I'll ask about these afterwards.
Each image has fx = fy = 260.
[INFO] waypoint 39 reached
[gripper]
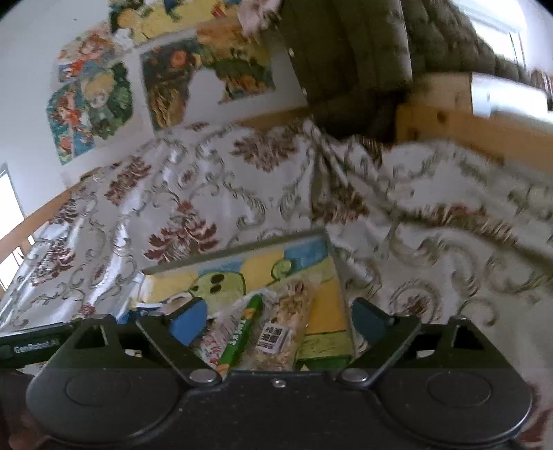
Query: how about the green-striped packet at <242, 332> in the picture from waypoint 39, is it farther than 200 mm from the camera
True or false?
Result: True
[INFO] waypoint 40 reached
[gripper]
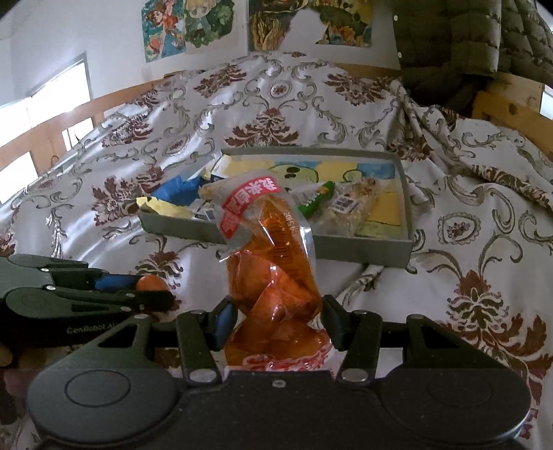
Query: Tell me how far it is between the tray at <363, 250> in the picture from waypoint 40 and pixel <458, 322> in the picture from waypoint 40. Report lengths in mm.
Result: 122
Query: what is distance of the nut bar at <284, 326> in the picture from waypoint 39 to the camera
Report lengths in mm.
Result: 248
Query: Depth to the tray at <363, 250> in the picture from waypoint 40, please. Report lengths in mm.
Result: 250
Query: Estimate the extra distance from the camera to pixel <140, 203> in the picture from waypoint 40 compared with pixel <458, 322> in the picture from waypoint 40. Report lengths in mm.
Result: 140
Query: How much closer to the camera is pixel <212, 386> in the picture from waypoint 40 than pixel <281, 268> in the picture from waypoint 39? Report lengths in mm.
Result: 333
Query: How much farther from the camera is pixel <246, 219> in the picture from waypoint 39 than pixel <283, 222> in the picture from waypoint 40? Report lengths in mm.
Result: 378
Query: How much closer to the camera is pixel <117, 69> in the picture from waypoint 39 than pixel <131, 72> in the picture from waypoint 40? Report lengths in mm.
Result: 240
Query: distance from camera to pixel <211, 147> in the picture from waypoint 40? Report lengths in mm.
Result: 548
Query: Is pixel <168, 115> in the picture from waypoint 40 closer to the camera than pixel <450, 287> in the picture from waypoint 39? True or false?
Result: False
